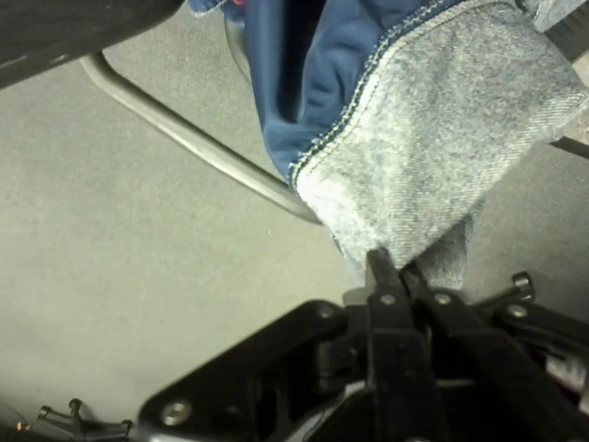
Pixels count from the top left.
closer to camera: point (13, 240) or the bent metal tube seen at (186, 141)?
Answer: The bent metal tube seen at (186, 141) is nearer.
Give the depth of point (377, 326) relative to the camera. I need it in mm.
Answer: That's 109 millimetres.
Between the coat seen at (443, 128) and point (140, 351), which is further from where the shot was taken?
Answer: Point (140, 351) lies farther out.
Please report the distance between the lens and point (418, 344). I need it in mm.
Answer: It's about 98 millimetres away.
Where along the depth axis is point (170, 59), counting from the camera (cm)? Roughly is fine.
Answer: Maybe 121 centimetres.
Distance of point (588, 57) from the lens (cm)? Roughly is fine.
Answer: Its depth is about 98 centimetres.
